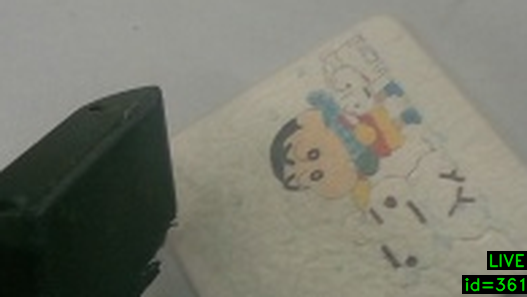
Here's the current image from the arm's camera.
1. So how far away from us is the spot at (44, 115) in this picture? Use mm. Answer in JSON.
{"estimate_mm": 130}
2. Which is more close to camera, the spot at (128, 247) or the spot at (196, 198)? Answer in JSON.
{"estimate": "spot at (128, 247)"}
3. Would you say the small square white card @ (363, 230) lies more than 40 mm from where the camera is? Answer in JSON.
{"estimate": true}
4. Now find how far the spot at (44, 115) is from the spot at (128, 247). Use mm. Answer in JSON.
{"estimate_mm": 58}
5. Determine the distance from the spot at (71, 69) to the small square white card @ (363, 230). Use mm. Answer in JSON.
{"estimate_mm": 73}
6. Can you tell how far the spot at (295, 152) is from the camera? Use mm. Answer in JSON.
{"estimate_mm": 108}
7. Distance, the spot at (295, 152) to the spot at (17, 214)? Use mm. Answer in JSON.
{"estimate_mm": 52}
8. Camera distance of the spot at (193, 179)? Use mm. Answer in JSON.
{"estimate_mm": 114}
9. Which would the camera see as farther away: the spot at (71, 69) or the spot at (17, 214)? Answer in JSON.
{"estimate": "spot at (71, 69)"}
